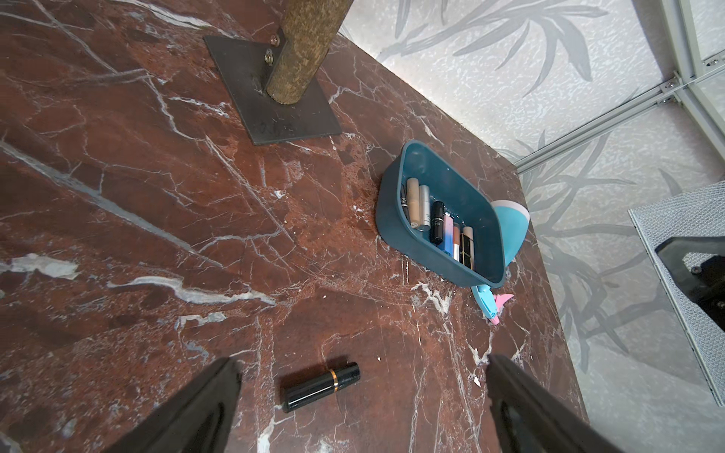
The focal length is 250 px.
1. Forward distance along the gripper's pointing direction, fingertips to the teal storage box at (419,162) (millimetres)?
360
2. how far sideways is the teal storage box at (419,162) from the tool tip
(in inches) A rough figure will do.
right 4
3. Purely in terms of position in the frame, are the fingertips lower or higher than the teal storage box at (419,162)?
lower
